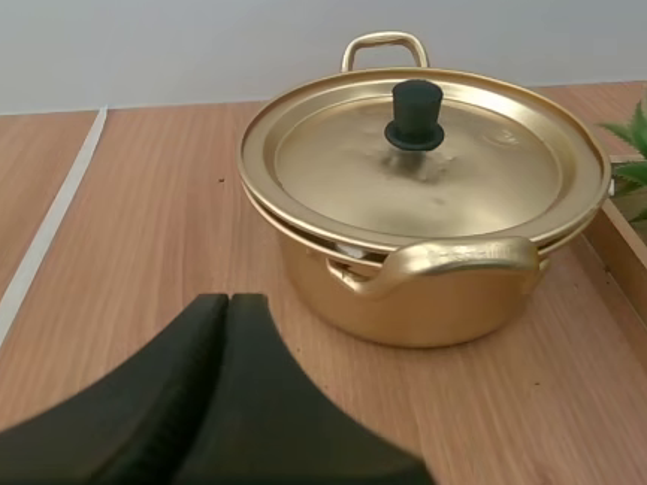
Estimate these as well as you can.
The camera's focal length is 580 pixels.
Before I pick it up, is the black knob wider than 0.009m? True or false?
true
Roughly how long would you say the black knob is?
A ruler laid along the black knob would read about 0.032m.
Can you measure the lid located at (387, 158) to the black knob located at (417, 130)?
The lid located at (387, 158) and the black knob located at (417, 130) are 0.019m apart.
